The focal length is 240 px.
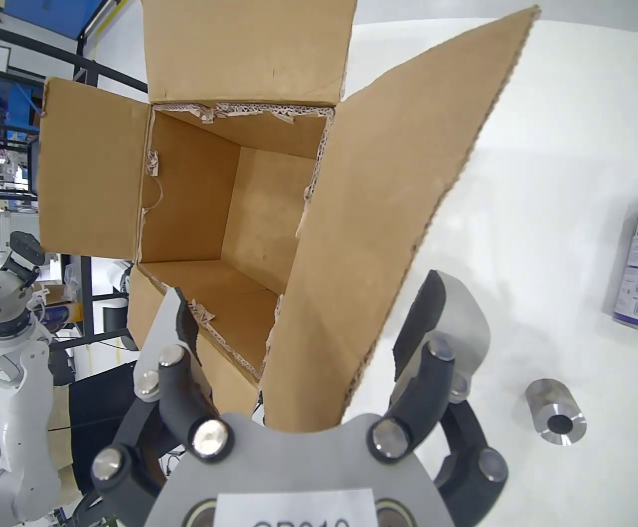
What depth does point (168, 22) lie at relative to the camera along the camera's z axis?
0.768 ft

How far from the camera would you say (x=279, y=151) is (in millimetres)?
363

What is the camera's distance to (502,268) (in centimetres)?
22.8

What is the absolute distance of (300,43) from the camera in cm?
15.5

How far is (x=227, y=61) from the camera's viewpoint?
199mm

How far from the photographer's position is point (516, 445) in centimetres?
22.6

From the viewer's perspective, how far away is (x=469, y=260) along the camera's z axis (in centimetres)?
24.4

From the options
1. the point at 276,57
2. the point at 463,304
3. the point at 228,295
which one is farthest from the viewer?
the point at 228,295

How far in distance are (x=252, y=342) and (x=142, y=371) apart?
7.77 inches

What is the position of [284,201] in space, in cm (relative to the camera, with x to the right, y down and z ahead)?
(-4.2, -9.2, 37.9)

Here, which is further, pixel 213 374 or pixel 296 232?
pixel 296 232

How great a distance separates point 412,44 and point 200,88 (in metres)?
0.245

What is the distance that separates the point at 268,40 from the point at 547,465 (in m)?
0.454

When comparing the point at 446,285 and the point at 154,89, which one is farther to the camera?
the point at 154,89

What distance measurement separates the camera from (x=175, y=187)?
0.362 m

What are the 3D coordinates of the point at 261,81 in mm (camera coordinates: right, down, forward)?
(-38, -140, 182)

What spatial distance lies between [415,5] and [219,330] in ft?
3.889
